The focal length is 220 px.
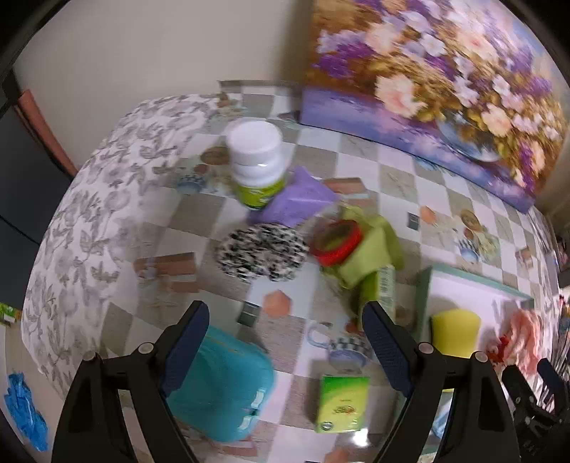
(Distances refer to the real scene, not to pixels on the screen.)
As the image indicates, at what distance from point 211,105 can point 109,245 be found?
336 millimetres

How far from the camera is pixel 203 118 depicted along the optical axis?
0.36 metres

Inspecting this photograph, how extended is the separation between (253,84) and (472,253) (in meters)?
0.48

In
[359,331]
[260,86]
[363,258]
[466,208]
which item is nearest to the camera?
[363,258]

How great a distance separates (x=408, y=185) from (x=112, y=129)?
67.9cm

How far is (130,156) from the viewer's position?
1.063 ft

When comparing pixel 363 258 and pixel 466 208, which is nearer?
pixel 363 258

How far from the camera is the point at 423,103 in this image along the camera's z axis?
0.24 meters

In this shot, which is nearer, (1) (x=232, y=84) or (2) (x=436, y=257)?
(2) (x=436, y=257)

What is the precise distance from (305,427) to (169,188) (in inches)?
13.99

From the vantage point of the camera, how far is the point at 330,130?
1.098 feet

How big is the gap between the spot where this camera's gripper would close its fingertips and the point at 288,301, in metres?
0.10

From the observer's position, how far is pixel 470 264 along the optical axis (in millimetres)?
238

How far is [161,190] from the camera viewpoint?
0.938 ft

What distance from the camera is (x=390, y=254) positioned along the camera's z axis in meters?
0.21

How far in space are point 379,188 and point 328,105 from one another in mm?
160

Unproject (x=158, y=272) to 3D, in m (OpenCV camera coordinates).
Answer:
(-0.155, 0.035, 0.236)

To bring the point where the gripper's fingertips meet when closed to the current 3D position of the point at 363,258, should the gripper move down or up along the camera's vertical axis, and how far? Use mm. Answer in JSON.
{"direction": "up", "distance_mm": 22}

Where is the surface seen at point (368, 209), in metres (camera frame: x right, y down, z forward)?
(0.111, -0.046, 0.271)

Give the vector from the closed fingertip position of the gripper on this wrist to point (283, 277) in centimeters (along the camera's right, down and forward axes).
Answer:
(0.0, 0.1, 10.5)

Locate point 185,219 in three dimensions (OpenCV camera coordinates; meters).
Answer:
(-0.129, -0.032, 0.265)

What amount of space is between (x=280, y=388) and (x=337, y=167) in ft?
0.97

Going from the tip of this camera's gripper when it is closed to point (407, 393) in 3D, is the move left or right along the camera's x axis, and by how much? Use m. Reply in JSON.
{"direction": "right", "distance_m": 0.045}

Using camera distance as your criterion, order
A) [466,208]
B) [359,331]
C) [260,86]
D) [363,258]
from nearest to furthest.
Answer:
[363,258]
[359,331]
[466,208]
[260,86]

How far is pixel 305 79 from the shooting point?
27.3 cm

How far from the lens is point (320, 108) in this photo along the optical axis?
0.31 m

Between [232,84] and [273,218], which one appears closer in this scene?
[273,218]
